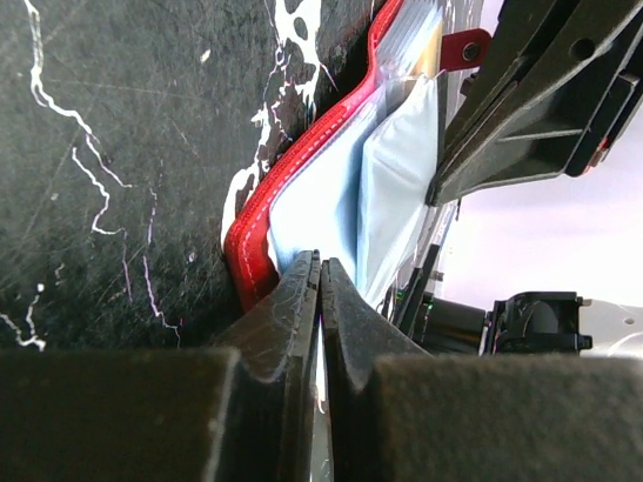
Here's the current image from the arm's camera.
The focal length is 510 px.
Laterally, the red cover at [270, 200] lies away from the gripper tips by 1.0 cm left.
